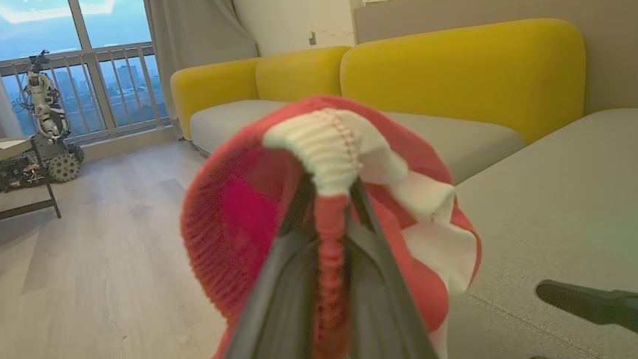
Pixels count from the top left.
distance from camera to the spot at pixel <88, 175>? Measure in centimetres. 290.2 cm
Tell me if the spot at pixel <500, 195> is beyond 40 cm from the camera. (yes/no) yes
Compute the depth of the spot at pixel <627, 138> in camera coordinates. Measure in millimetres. 833 mm
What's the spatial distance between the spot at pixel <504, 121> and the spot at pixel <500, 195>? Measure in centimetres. 67.0 cm
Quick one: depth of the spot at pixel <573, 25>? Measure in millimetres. 1127 mm
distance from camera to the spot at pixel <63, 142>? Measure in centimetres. 289.2 cm
